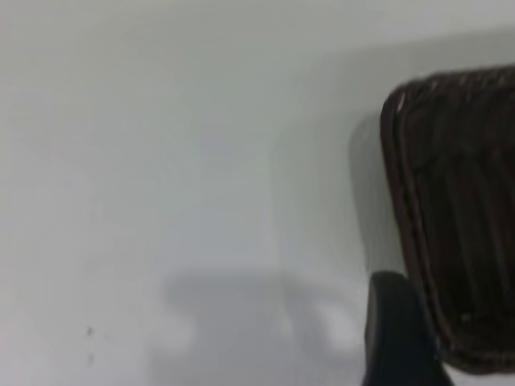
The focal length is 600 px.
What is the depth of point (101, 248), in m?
0.482
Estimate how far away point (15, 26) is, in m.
0.529
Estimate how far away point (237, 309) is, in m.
0.471
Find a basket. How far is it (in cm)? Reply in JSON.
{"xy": [487, 219], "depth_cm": 47.5}
